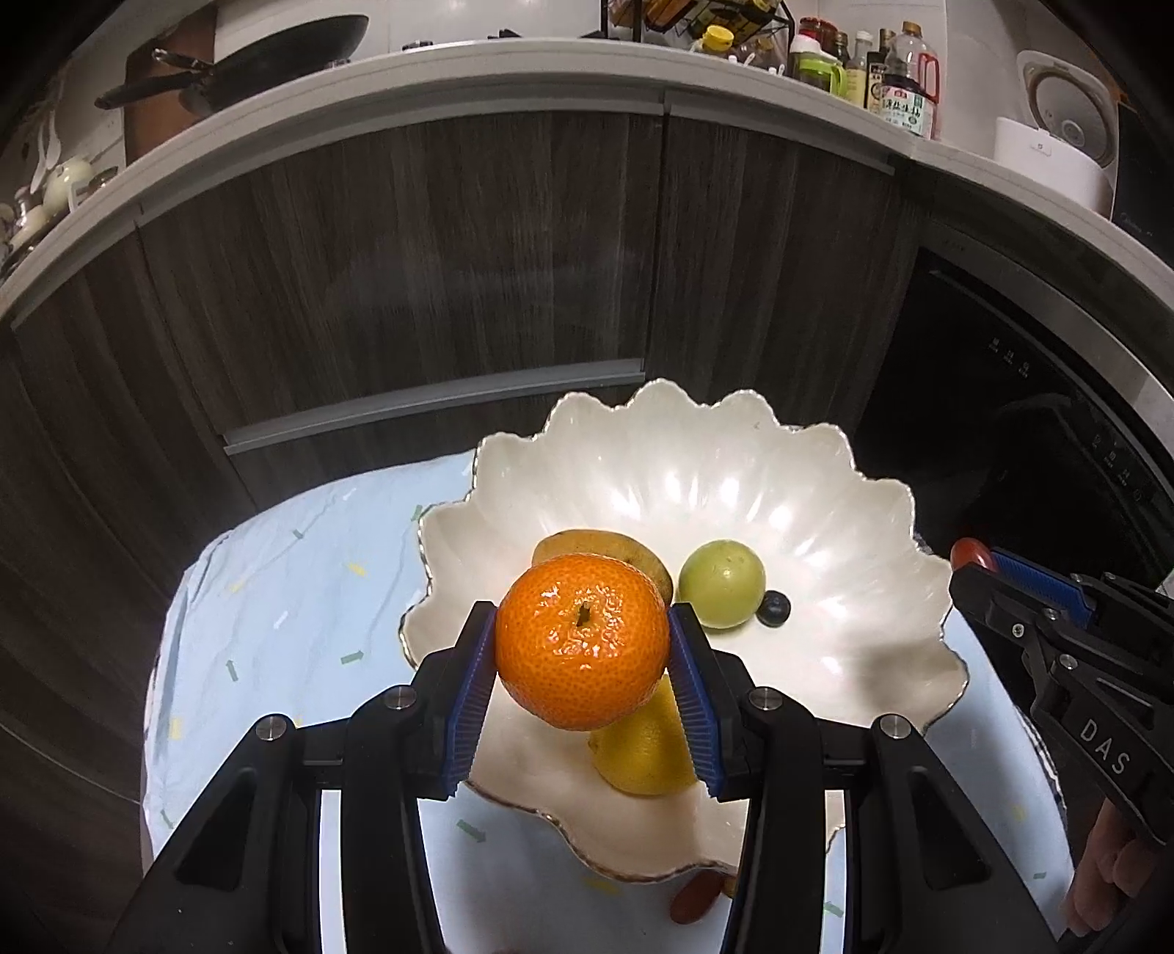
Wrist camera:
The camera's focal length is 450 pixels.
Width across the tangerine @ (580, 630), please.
~0.041 m
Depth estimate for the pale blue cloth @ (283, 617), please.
~0.235 m
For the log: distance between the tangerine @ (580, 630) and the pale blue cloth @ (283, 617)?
~0.239 m
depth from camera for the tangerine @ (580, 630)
~0.097 m
